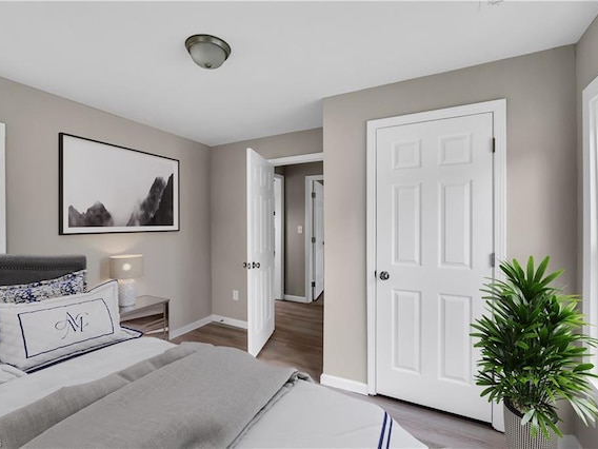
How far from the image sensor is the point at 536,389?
56.7 inches

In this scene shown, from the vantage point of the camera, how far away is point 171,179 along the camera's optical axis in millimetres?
3502

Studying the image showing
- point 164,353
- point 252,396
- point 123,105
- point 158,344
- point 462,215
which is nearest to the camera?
point 252,396

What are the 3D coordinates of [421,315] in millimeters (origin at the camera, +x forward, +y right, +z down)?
(2199, 867, 645)

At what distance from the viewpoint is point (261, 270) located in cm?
321

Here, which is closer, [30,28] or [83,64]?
[30,28]

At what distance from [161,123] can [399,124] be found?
94.0 inches

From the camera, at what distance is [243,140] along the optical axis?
3.86 m

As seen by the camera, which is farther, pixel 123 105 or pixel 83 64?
pixel 123 105

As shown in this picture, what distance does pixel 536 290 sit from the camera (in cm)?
147

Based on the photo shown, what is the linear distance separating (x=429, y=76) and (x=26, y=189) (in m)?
3.07

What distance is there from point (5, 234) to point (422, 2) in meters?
2.98

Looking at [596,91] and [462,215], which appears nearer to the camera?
[596,91]

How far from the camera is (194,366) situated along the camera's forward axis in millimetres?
1308

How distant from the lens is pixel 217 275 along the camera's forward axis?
4083mm

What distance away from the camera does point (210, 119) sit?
3.06 m

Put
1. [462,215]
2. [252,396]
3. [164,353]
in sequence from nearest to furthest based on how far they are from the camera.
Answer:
[252,396] → [164,353] → [462,215]

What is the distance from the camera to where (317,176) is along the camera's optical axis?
17.0 ft

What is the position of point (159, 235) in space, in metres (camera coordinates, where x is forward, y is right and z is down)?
(3.41, -1.56, 0.12)

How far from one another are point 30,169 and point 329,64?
7.69 feet

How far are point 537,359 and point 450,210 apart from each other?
39.5 inches

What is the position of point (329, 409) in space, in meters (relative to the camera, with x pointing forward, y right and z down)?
(1.15, 0.11, 0.69)

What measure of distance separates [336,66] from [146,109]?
1.79 meters
